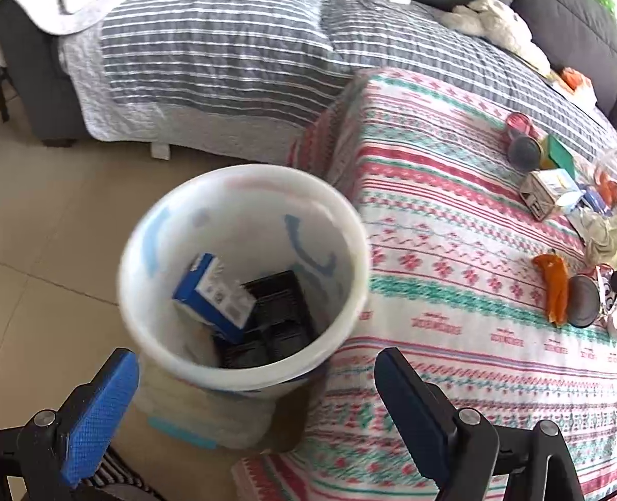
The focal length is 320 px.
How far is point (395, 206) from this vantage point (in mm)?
271

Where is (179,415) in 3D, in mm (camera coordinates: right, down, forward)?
(-147, 196, 314)

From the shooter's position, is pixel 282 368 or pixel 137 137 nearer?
pixel 282 368

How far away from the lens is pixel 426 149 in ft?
1.057

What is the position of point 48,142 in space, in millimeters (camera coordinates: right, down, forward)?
(-745, -336, 658)

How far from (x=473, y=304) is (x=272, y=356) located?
8.97 inches

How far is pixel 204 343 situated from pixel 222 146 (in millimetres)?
435

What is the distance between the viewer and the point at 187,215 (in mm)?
279

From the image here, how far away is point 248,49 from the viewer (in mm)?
438

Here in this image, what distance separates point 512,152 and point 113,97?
712 mm

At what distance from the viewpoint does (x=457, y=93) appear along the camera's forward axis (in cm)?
40.7

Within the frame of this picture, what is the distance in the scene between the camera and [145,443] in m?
0.372

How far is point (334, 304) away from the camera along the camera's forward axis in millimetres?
337

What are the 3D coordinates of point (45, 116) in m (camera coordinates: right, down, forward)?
(-0.664, -0.369, 0.557)

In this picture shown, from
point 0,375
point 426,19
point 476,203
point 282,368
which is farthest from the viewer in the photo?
point 426,19

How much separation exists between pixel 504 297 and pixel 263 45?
1.577ft

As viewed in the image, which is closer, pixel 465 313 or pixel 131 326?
pixel 131 326

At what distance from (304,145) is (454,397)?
17.71 inches

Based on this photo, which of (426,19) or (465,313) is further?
(426,19)

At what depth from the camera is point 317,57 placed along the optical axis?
0.436 metres

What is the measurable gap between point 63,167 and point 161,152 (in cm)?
29.7

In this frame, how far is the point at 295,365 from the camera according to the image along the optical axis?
7.24 inches

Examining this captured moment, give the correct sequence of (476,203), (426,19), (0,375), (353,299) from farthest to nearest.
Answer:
(426,19) → (0,375) → (476,203) → (353,299)
